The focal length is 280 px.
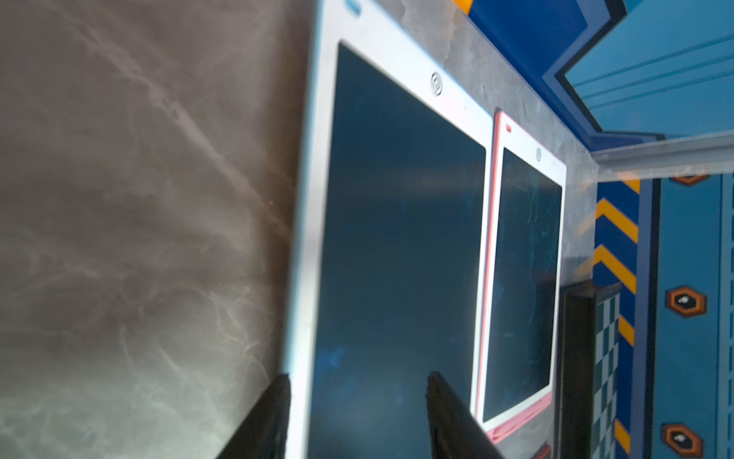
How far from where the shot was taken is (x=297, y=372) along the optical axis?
0.132 meters

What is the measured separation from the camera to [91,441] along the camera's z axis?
0.092m

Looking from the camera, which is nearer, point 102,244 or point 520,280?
point 102,244

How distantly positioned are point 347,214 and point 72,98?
108 mm

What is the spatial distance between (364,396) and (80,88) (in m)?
0.174

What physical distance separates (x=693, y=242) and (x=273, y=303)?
25.70 inches

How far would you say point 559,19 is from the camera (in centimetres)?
26.6

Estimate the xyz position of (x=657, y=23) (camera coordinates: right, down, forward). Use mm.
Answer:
(261, -174, 262)

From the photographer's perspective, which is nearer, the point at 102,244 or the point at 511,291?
the point at 102,244

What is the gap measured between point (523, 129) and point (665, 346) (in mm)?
453

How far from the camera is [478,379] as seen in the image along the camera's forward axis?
0.817ft

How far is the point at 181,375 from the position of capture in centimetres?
10.8

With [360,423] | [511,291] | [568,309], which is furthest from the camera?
[568,309]

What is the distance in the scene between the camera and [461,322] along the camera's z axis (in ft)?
0.745

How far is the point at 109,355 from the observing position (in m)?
0.094

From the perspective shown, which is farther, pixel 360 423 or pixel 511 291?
pixel 511 291

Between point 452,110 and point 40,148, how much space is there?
0.710 feet

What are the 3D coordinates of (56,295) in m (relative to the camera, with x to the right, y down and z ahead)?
(-0.096, 0.019, 0.086)

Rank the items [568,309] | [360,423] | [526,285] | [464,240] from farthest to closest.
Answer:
1. [568,309]
2. [526,285]
3. [464,240]
4. [360,423]

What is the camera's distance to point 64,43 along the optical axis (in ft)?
0.279

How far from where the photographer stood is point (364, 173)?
0.157 m

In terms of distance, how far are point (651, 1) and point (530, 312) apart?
10.95 inches

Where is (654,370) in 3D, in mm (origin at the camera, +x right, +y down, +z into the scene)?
(471, 216, 481)
